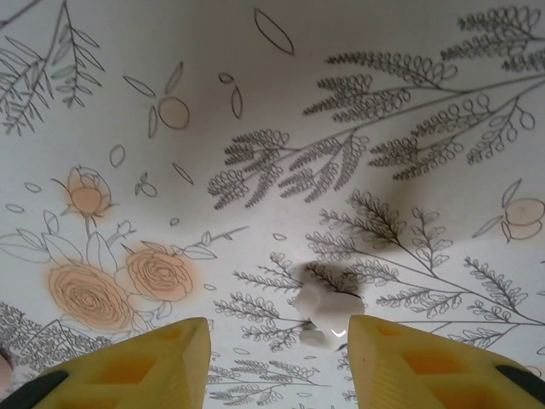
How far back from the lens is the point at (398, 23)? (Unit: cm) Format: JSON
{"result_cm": 7.3}
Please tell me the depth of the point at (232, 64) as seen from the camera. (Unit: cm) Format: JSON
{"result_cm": 8.3}
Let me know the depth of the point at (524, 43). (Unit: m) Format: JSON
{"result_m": 0.070}
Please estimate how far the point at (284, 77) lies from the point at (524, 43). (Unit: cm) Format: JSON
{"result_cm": 5.2}
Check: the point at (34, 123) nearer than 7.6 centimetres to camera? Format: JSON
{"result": false}
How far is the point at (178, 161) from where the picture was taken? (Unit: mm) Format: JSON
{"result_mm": 100}
